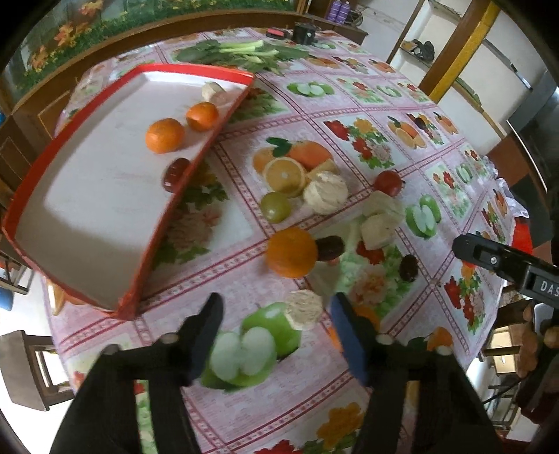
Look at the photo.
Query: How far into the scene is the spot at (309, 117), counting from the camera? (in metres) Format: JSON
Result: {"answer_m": 0.236}
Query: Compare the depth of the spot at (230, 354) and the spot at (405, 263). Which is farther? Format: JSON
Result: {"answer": "spot at (405, 263)"}
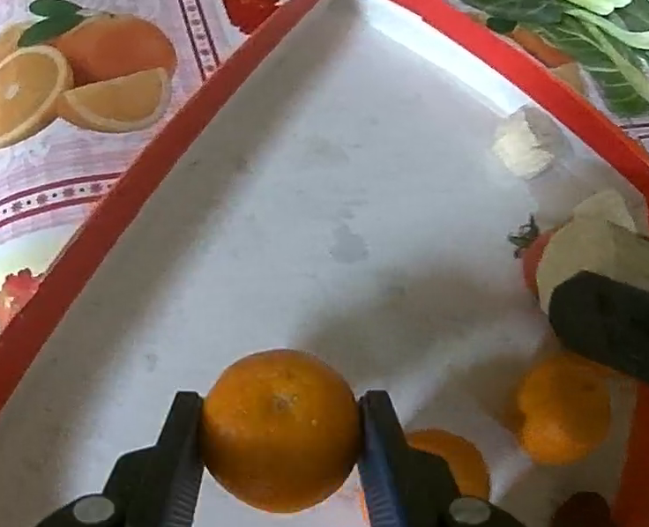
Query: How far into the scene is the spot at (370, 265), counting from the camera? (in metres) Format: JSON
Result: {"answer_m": 0.184}
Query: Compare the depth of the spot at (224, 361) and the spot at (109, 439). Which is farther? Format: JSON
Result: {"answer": "spot at (224, 361)"}
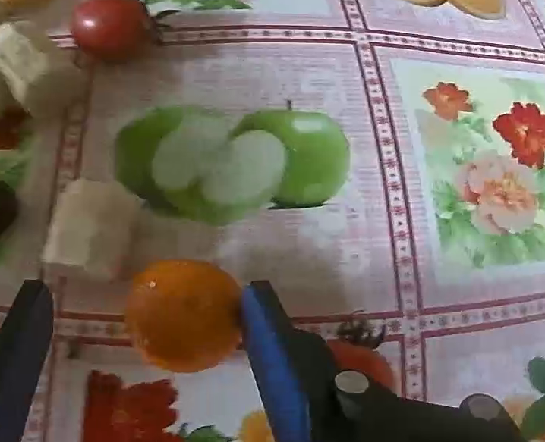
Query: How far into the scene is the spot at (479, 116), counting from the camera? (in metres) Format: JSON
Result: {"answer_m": 0.189}
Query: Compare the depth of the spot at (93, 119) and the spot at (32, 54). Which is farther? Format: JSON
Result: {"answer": "spot at (93, 119)"}
